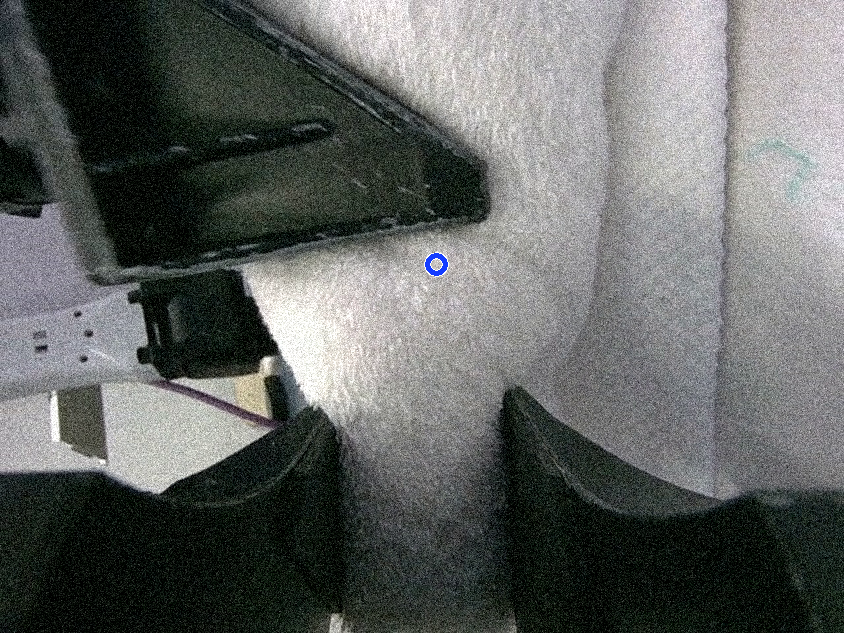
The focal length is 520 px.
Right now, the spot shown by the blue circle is 5 cm from the gripper tips.
